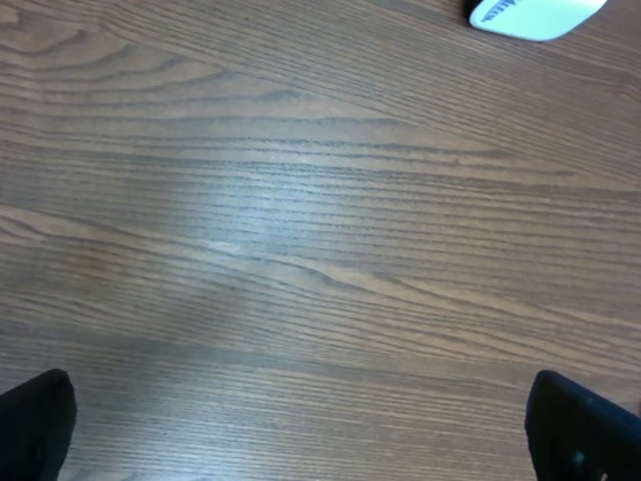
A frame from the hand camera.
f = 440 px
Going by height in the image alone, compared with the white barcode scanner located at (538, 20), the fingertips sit lower.
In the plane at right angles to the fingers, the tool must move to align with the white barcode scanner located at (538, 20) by 188mm to the right and 79mm up.
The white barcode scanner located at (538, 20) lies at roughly 329mm from the camera.
